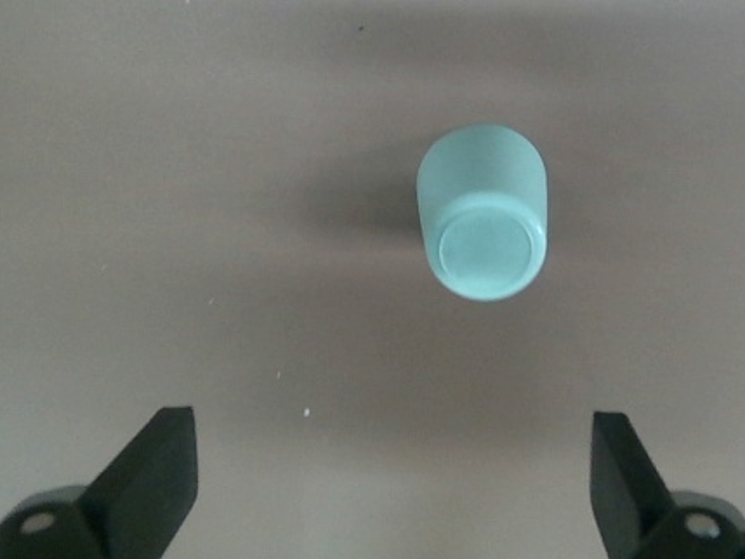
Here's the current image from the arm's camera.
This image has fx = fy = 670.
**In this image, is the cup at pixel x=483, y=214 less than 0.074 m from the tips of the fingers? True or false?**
false

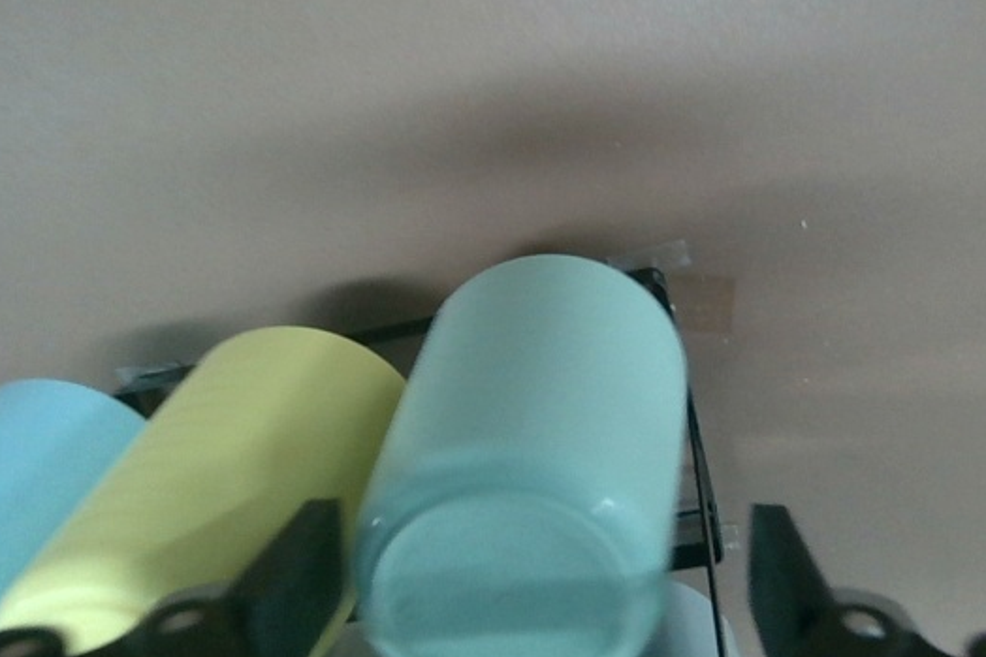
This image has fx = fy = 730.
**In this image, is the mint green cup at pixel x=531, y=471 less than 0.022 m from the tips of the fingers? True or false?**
false

